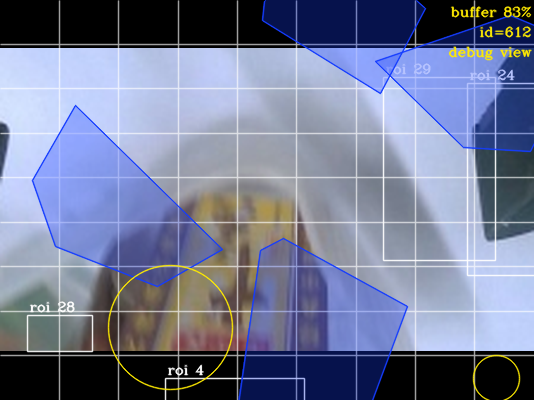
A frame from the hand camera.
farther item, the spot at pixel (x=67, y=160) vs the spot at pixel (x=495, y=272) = spot at pixel (x=495, y=272)
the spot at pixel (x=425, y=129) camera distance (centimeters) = 21
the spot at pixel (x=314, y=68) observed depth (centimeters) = 19
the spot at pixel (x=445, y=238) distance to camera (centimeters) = 24
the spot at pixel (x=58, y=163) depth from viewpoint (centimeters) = 22
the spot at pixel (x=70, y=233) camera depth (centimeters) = 21
